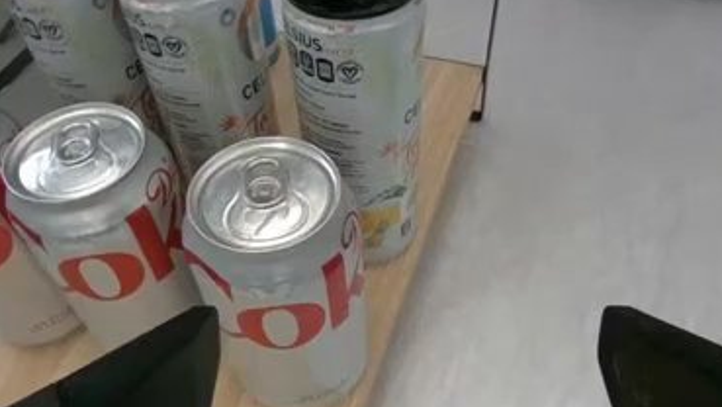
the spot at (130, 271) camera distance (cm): 24.3
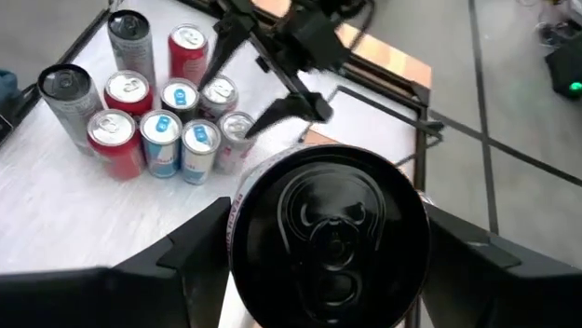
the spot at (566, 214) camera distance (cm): 197.9
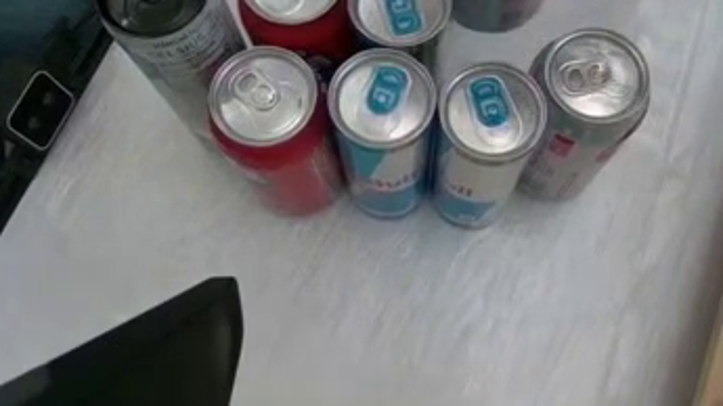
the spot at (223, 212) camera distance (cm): 45.8
